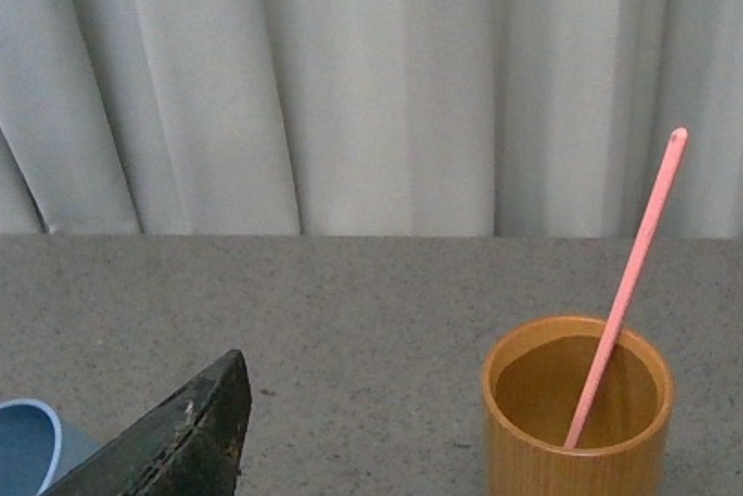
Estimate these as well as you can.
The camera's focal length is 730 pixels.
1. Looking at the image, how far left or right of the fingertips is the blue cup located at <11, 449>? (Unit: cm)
left: 23.5 cm
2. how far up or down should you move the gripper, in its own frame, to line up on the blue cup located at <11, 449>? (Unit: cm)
down: 21.0 cm
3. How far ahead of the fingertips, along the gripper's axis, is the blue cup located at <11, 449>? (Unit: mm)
169 mm
